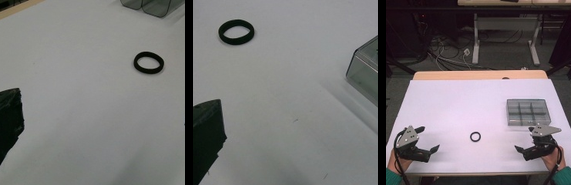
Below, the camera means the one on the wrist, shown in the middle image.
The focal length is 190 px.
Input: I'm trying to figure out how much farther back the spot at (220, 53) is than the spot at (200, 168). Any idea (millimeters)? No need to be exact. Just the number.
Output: 168
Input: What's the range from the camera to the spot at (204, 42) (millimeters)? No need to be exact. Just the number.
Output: 251
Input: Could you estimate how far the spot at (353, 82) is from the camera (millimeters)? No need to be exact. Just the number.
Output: 200
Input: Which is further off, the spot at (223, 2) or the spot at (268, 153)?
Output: spot at (223, 2)
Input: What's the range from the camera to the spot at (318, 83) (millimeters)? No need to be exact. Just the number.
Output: 212
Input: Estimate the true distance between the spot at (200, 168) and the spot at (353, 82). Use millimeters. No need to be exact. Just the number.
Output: 173
